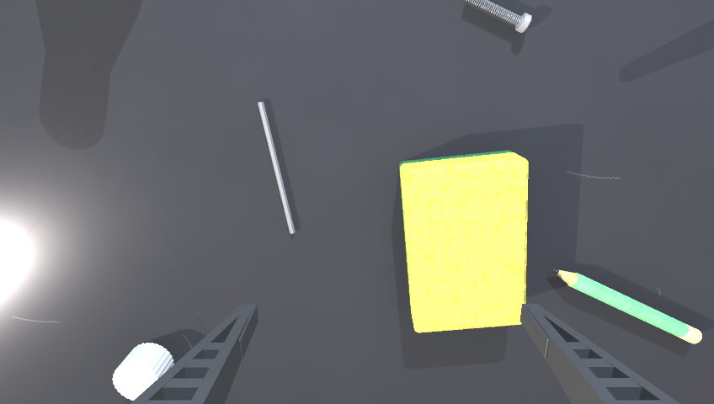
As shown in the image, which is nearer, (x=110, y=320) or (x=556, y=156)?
(x=556, y=156)

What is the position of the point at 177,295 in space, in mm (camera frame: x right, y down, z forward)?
(-125, 65, 280)

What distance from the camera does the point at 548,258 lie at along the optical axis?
0.27 m

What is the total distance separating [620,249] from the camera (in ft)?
0.86

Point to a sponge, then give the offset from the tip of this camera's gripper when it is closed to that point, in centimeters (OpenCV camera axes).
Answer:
[466,239], offset (5.2, -1.8, 9.0)

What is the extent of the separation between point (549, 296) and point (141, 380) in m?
0.28

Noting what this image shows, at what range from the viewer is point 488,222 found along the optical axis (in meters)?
0.23

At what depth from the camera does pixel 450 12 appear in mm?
222

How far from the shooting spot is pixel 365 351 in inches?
11.47

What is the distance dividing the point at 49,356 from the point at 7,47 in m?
0.21

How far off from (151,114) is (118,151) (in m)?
0.03

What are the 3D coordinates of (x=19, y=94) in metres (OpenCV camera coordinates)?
(-0.201, -0.064, 0.241)

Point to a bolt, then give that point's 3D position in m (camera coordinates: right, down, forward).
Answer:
[505, 14], at (0.080, -0.100, 0.216)

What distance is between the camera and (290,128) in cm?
24.3

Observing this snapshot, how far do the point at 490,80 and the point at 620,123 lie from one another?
83mm

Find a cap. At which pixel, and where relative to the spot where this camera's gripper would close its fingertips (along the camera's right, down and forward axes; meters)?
(141, 369), offset (-0.157, 0.074, 0.129)

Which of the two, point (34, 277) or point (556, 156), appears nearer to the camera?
point (556, 156)

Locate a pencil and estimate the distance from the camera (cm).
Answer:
(630,305), 26.5 cm

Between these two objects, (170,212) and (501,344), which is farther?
(501,344)

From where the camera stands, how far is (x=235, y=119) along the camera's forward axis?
0.796 ft

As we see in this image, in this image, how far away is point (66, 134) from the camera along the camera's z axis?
0.25 m
